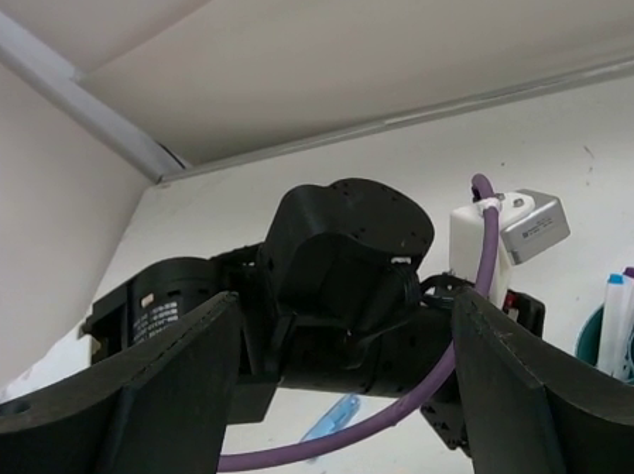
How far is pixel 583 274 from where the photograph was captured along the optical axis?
572 millimetres

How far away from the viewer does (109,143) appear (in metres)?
1.121

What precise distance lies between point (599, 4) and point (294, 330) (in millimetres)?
635

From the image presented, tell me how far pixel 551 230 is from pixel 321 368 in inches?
5.72

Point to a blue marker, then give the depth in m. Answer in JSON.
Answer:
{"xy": [332, 419], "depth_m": 0.622}

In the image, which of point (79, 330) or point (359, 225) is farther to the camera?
point (79, 330)

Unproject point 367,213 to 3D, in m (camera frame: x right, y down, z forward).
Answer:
(0.023, -0.010, 0.249)

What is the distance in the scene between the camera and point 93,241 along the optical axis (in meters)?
1.065

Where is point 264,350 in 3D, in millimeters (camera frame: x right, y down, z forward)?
(-25, 55, 274)

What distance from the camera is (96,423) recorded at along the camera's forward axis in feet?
0.241

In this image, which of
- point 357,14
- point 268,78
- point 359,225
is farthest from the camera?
point 268,78

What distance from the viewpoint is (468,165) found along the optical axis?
74.4cm

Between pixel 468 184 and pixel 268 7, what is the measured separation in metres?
0.363

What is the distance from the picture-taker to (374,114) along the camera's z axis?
0.922 meters

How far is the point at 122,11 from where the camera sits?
0.878 metres

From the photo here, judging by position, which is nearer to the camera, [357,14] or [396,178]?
[357,14]

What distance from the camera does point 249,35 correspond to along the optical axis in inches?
32.49

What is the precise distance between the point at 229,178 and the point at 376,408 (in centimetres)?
55.4
